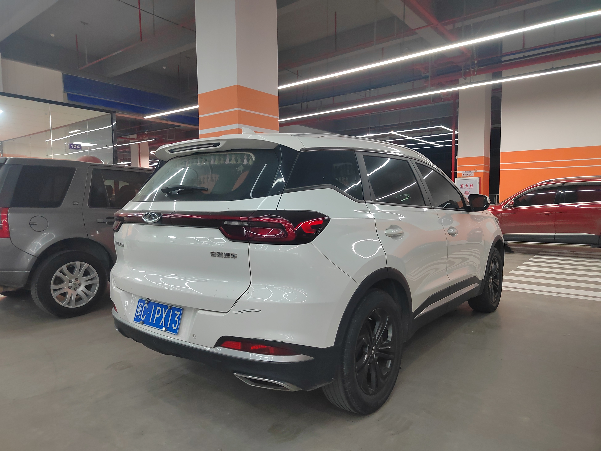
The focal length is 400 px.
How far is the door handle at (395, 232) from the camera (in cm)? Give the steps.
Edge pixels: (385, 229), (403, 233)
Real size: about 11.6 cm
Size in pixels = sqrt((403 - 385)^2 + (233 - 229)^2) = 18 px
Depth = focal length * real size / size in pixels = 400 * 11.6 / 18 = 257.8 cm
